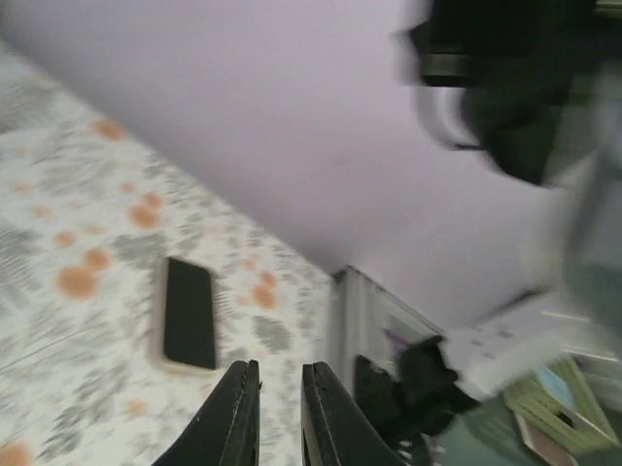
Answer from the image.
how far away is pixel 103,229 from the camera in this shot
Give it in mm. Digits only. 478
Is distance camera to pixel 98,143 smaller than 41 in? Yes
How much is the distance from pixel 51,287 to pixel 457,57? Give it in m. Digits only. 0.397
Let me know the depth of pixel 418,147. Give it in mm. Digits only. 684
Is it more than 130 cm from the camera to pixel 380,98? No
